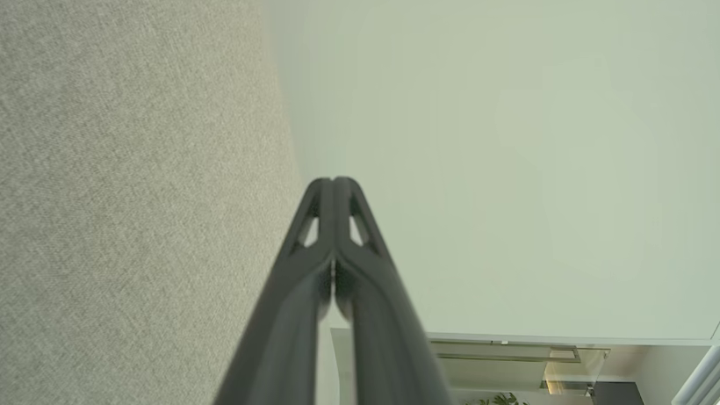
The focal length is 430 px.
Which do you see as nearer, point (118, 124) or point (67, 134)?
point (67, 134)

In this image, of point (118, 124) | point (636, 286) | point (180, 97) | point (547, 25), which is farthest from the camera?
point (636, 286)

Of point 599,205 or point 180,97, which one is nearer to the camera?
point 180,97

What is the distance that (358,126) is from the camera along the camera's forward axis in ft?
2.646

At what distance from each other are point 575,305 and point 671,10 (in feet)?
2.064

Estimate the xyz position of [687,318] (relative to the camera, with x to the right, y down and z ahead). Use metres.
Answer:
(0.714, 0.252, 1.003)

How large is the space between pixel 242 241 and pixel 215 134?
0.265ft

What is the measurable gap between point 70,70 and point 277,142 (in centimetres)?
23.2

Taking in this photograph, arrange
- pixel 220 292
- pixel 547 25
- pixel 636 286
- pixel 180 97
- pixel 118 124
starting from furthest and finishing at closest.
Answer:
pixel 636 286 → pixel 547 25 → pixel 220 292 → pixel 180 97 → pixel 118 124

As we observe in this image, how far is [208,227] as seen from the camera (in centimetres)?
25.6

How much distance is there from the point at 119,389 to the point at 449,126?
0.697 meters

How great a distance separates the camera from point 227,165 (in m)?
0.281

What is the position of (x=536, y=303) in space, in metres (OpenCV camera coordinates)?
(0.396, 0.225, 1.019)

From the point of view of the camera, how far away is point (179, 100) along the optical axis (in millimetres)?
224

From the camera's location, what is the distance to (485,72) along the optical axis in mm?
730

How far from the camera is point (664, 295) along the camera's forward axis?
0.972m

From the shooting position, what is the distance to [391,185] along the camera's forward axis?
87.9cm

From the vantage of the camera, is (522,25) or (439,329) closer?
(522,25)

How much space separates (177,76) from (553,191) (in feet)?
2.580

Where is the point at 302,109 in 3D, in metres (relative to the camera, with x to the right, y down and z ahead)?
(-0.108, -0.177, 0.793)

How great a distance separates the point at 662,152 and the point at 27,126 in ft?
3.015

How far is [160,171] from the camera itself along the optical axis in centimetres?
21.0

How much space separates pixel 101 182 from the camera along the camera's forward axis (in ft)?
0.566
